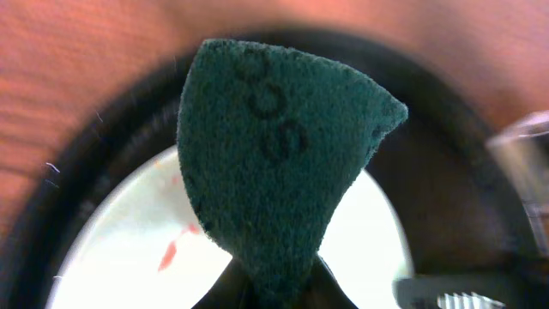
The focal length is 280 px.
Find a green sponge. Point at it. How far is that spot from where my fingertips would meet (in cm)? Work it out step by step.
Where the fingertips would meet: pixel (274, 253), depth ≈ 9.5 cm
Green sponge: pixel (288, 118), depth ≈ 6.5 cm
Ahead = object depth - fingertip depth = 6.5 - 9.5 = -3.0 cm
Right of the fingertips ≈ 0.4 cm
Down from the fingertips ≈ -4.2 cm
Total distance = sqrt(ahead^2 + right^2 + down^2) = sqrt((-3.0)^2 + 0.4^2 + (-4.2)^2) = 5.2 cm
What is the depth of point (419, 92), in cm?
21.7
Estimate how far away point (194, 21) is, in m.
0.18
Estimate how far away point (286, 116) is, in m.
0.07
